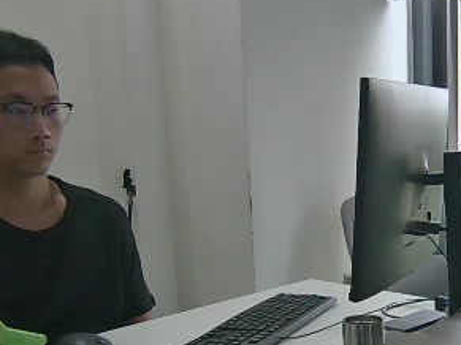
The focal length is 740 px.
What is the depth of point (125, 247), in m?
1.602
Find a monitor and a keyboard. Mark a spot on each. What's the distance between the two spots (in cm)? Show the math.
Monitor: at (409, 182), depth ≈ 121.6 cm
Keyboard: at (251, 333), depth ≈ 134.7 cm
Difference across the image ≈ 38.0 cm
Depth difference = 134.7 - 121.6 = 13.1 cm
Total distance = √(difference across the image² + depth difference²) = √(38.0² + 13.1²) = 40.2 cm
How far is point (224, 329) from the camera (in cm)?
137.2
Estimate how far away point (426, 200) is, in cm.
132.8
